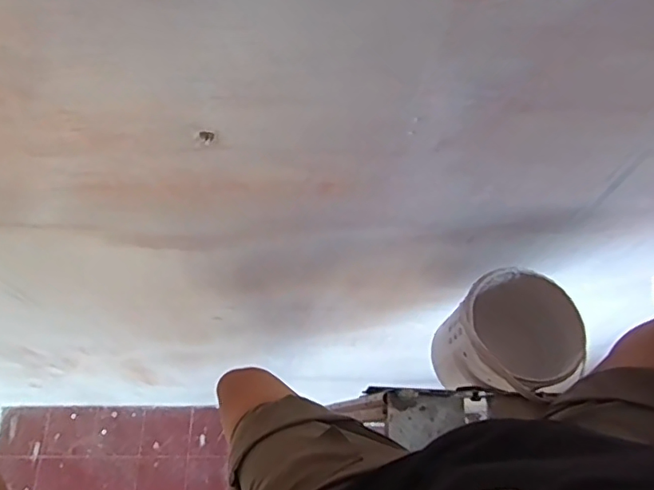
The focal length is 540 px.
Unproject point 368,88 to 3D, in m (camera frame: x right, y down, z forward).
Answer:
(0.040, -0.154, 0.527)

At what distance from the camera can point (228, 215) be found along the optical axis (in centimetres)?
77.2

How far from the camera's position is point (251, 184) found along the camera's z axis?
69.6 centimetres

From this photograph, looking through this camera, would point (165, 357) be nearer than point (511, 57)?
No

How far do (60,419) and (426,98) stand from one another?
2.354m

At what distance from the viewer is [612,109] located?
22.34 inches

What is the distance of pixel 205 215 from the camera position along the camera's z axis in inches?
30.38

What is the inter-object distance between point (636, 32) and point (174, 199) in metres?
0.553

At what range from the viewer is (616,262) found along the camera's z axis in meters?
0.923

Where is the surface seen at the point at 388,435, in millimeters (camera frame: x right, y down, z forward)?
(80, 249, 704)

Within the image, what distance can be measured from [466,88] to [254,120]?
0.219m

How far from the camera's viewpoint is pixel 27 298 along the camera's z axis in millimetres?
1098

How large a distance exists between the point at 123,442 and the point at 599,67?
2340 millimetres

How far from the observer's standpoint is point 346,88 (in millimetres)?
527

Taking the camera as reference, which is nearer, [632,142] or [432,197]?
[632,142]

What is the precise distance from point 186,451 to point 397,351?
1.330 m

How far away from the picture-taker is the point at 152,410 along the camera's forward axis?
7.772 feet

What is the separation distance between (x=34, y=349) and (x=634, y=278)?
1.487 metres

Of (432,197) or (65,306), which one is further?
(65,306)

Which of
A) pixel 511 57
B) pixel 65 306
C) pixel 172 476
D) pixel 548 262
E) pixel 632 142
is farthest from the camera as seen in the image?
pixel 172 476

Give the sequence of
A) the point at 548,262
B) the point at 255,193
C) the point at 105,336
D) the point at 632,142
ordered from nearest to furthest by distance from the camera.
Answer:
the point at 632,142, the point at 255,193, the point at 548,262, the point at 105,336

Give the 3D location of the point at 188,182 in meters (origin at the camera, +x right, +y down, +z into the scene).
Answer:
(-0.179, -0.080, 0.686)

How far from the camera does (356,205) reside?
745 mm
